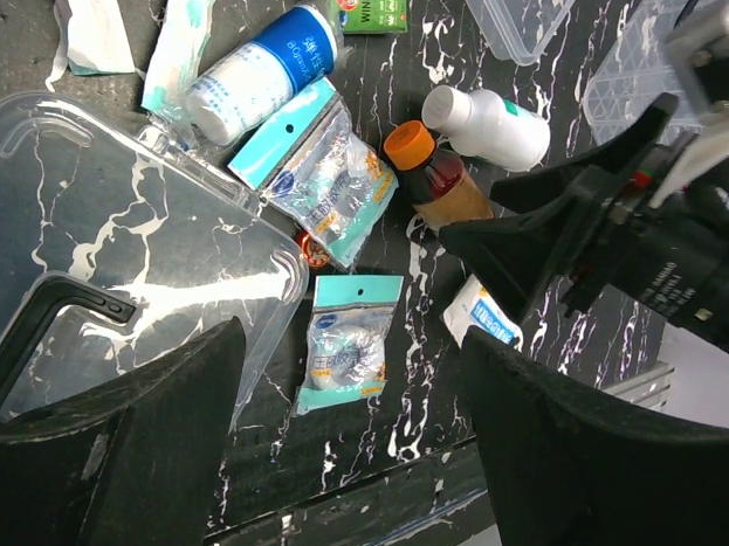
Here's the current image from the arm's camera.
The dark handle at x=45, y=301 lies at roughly 0.191 meters from the camera.
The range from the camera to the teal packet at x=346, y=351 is 0.306 meters.
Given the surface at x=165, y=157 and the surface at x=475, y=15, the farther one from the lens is the surface at x=475, y=15.
